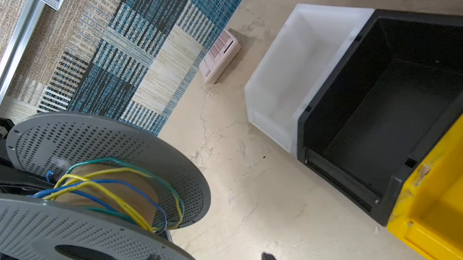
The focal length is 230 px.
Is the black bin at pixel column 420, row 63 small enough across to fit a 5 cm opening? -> no
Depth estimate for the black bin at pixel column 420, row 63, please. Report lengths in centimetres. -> Estimated at 27.2 cm.
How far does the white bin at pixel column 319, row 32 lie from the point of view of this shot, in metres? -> The white bin at pixel column 319, row 32 sits about 0.360 m away.
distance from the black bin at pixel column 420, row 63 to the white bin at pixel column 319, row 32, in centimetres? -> Around 14.0 cm.
